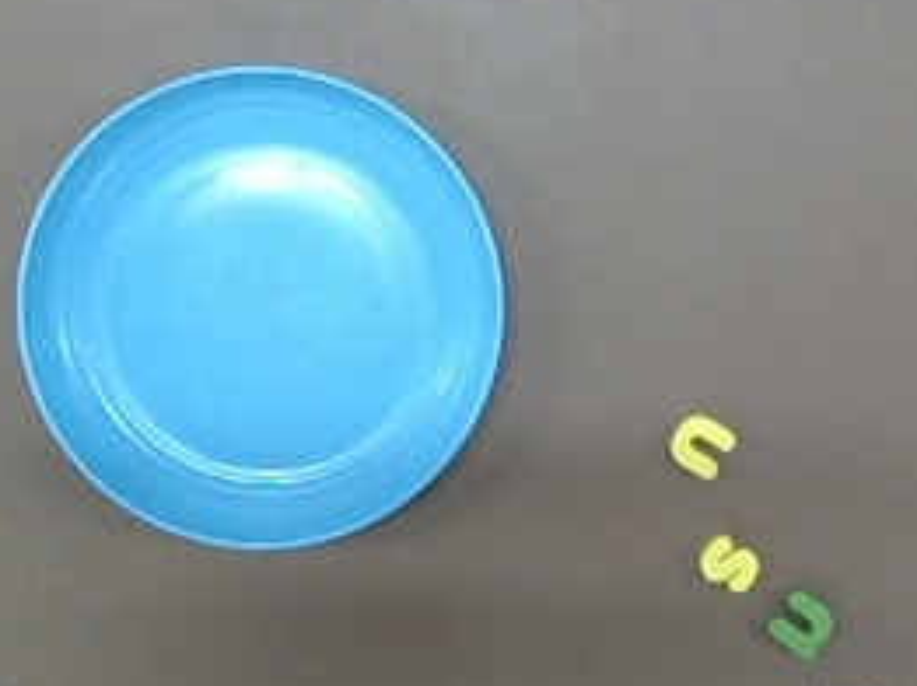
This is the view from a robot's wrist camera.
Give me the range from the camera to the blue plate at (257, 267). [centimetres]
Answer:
57.2 centimetres.
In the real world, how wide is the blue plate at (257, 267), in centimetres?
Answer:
19.7 centimetres.
